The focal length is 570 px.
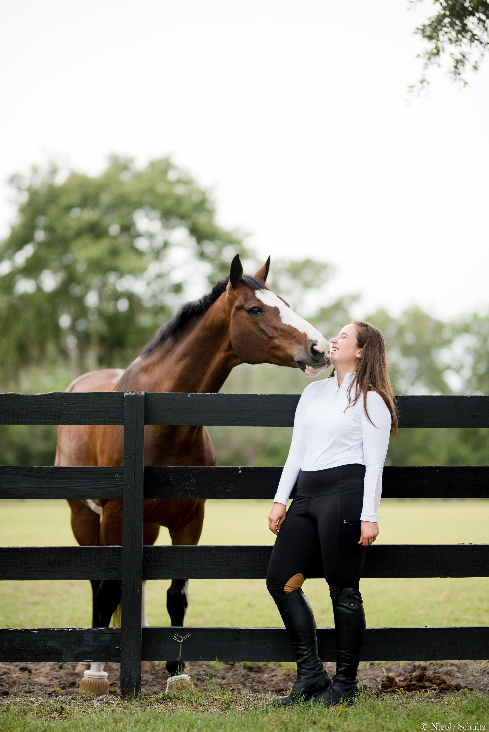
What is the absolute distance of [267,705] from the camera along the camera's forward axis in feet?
9.69

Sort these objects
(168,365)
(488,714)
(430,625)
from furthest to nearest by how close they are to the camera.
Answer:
1. (430,625)
2. (168,365)
3. (488,714)

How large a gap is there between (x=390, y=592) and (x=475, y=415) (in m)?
4.13

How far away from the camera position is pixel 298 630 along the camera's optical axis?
9.66ft

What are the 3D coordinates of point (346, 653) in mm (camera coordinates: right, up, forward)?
(513, -1440, 2879)

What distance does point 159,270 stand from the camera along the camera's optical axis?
2816 centimetres

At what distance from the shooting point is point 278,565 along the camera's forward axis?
9.79 ft

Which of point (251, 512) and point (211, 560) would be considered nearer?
point (211, 560)

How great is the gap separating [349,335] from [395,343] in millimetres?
41781

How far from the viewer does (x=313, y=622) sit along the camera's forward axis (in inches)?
117

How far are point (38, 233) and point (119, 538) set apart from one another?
89.4ft

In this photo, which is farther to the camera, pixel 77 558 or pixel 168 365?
pixel 168 365

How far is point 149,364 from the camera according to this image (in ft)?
13.4

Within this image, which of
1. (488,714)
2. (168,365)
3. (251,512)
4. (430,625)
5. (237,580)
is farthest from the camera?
(251,512)

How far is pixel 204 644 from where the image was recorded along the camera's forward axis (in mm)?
3145

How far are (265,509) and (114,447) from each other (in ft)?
57.0

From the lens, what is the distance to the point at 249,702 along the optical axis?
3.09m

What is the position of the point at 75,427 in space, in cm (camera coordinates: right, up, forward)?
(-147, -53, 499)

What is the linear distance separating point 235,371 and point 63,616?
2624 cm

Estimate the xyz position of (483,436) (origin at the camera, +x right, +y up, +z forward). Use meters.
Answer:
(14.64, -4.30, 35.12)

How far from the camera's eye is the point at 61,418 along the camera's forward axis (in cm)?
322

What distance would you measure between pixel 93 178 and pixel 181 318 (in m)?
27.2
